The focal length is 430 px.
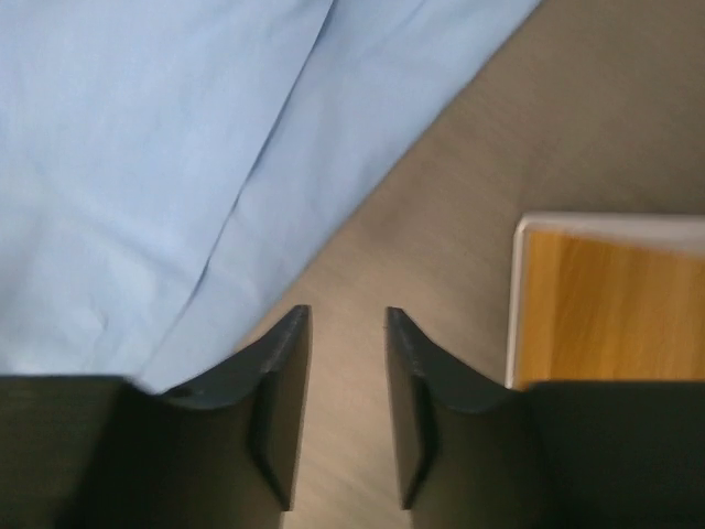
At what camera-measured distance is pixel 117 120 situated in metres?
0.265

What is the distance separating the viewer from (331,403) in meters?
0.301

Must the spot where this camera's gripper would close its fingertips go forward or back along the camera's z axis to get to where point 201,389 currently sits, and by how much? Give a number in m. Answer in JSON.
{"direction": "back", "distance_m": 0.075}

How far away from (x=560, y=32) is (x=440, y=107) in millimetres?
86

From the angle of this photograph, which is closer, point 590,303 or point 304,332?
point 304,332

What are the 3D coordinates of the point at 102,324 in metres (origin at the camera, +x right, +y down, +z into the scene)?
(-0.163, 0.039, 0.278)

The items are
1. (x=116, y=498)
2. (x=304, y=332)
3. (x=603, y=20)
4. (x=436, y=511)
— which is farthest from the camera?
(x=603, y=20)

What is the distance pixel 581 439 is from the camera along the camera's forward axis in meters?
0.032

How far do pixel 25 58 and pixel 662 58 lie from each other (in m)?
0.396

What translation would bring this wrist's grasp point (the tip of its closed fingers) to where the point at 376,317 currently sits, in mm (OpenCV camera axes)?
(18, 18, 142)

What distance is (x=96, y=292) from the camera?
0.275 metres

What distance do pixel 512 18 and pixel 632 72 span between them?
83 millimetres

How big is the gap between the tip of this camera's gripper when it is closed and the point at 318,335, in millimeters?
149

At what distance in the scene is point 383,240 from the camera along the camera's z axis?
28.4 cm

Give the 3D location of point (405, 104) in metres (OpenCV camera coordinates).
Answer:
(0.033, -0.101, 0.272)

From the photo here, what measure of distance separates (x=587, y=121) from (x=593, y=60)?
3.7 centimetres

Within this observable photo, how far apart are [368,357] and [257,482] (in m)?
0.232

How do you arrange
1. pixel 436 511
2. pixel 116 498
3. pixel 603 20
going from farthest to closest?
1. pixel 603 20
2. pixel 436 511
3. pixel 116 498

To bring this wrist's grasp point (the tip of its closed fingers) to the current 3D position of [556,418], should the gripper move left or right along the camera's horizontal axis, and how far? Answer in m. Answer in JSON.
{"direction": "right", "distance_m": 0.018}

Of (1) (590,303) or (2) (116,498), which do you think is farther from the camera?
(1) (590,303)

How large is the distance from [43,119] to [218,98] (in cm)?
10.9

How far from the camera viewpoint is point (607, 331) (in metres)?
0.275

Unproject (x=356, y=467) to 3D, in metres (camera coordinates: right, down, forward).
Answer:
(0.002, 0.146, 0.308)

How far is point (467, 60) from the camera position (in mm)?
267

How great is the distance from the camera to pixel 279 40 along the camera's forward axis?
267mm

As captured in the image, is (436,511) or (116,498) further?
(436,511)

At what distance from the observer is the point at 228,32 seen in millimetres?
267
